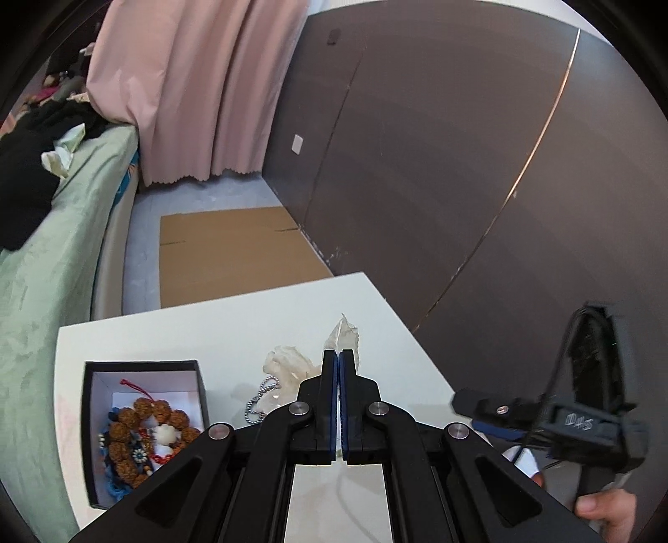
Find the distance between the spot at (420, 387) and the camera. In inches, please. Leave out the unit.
10.6

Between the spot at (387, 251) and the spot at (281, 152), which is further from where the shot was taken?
spot at (281, 152)

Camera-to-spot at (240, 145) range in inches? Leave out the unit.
48.9

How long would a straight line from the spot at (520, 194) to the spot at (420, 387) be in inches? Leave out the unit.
18.3

